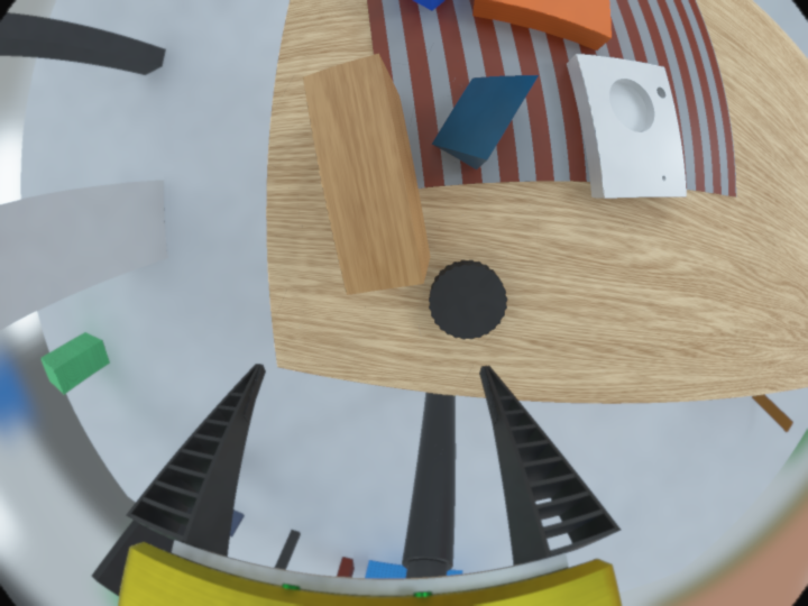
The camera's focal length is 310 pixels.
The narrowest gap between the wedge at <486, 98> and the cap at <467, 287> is 70 millimeters.
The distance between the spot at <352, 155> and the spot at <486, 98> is 102 millimeters.
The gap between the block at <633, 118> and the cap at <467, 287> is 103 millimeters.
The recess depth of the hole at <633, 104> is 11 millimeters.
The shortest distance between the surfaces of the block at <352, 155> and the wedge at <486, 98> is 16 millimeters.
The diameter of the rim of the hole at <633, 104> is 45 millimeters.
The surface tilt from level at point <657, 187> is 0 degrees.
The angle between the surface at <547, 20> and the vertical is 1 degree.
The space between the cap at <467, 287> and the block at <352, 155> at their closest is 14 millimeters.
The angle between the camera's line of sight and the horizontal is 69 degrees.
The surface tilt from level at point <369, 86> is 0 degrees.
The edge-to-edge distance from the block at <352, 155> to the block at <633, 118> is 138 millimeters.
